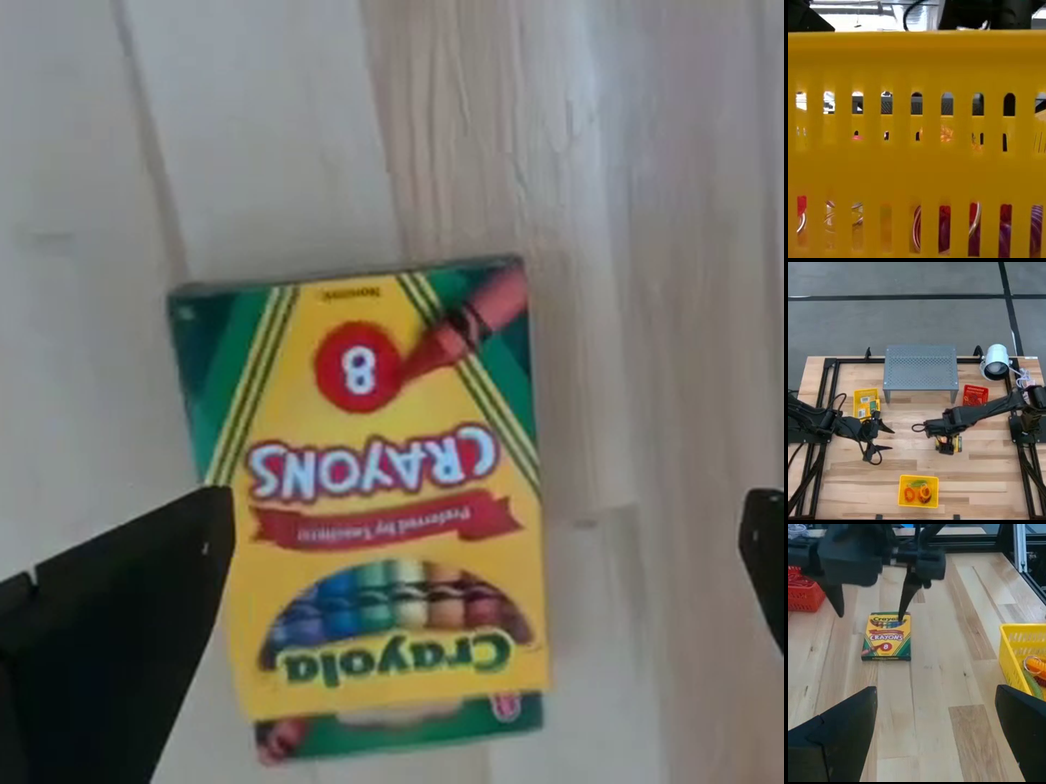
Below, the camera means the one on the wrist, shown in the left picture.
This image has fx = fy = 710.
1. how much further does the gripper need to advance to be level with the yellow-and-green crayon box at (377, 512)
3.3 cm
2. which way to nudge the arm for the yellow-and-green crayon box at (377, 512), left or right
left
